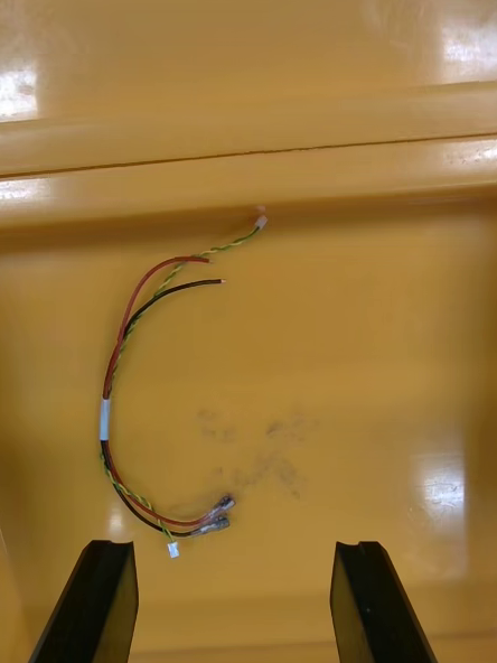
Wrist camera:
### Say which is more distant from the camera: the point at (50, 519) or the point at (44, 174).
The point at (50, 519) lies farther out.

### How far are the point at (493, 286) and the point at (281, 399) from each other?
Estimated: 11.9 cm.

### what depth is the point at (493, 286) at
22.0 cm, roughly.

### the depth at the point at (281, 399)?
Roughly 23.1 cm from the viewpoint.

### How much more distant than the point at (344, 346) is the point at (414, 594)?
by 4.5 cm

